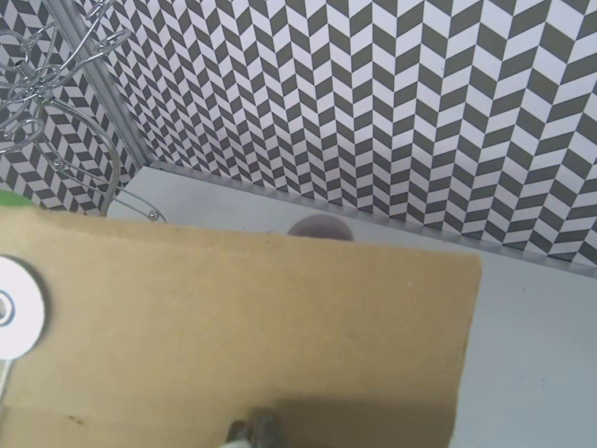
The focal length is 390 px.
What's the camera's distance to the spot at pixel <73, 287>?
94 millimetres.
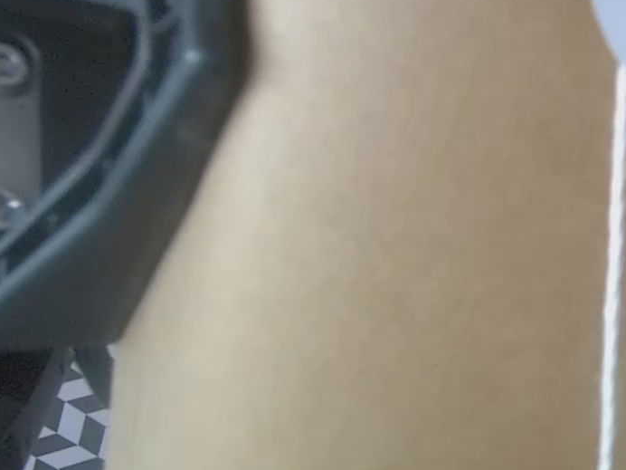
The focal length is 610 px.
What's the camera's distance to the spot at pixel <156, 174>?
92 millimetres.
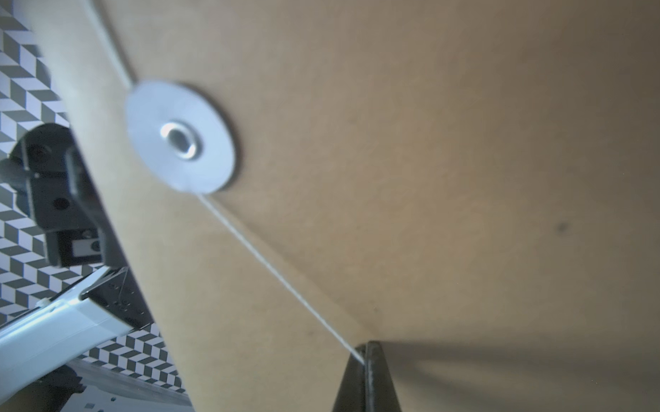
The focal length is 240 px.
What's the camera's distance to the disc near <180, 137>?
68 millimetres.
